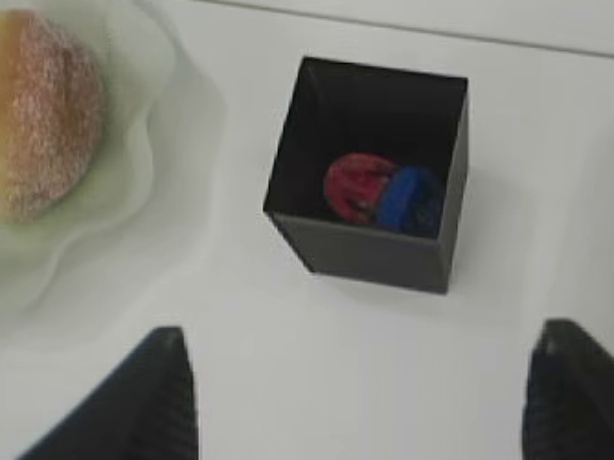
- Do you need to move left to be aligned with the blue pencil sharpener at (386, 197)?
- no
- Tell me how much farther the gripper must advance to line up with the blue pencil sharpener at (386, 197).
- 27.8 cm
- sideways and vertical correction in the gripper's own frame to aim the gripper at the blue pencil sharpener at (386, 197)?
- right 2.0 cm, down 11.8 cm
